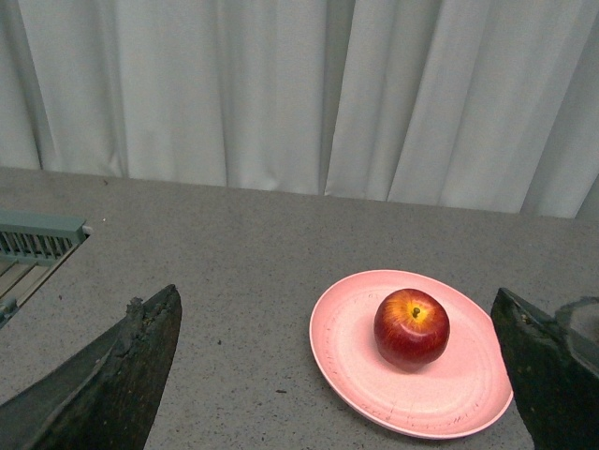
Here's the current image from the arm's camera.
Please estimate how far the apple lies ahead of the gripper tips along its pointing axis. A rough figure will do. Use a full sentence.
Answer: Along the tool axis, the apple sits beyond the tool tip by 21 cm.
Please estimate how far the plate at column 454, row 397 lies ahead of the gripper tips along its pointing axis. A rough figure will do. Use a full sentence.
Answer: Along the tool axis, the plate sits beyond the tool tip by 17 cm.
In the left-right direction, how far is the apple from the fingers? A rough figure will do. Use a full sentence.
Answer: In the left-right direction, the apple is displaced from the claw by 11 cm right.
In the wrist view, how should the gripper be shifted to sit in line with the plate? A rough figure will do. Use a full sentence.
Answer: Relative to where the gripper currently aims, the plate lies 15 cm right and 28 cm down.
Up or down relative to the camera picture to get the arm pointing at the apple? Use a full sentence.
Answer: In my own camera frame, to point at the apple I have to go down.
